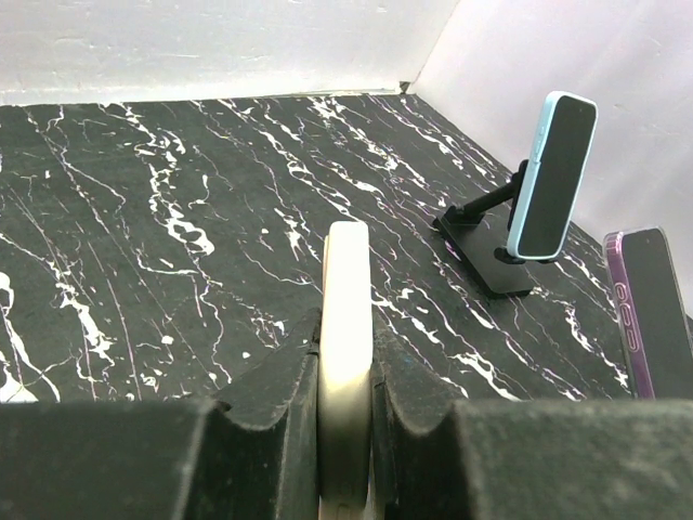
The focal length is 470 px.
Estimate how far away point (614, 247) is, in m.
0.278
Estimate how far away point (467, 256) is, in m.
0.482
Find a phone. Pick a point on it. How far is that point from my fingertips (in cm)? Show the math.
Where the fingertips would meet: at (344, 320), depth ≈ 14.9 cm
Phone: at (544, 208), depth ≈ 43.1 cm
Ahead = object depth - fingertip depth = 43.1 - 14.9 = 28.2 cm
Right of the fingertips ≈ 18.0 cm
Down from the fingertips ≈ -6.9 cm
Distance = √(ahead² + right² + down²) = √(28.2² + 18.0² + (-6.9)²) = 34.2 cm
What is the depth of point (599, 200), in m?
0.683
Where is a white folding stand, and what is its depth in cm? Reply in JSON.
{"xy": [345, 336], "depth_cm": 10.8}
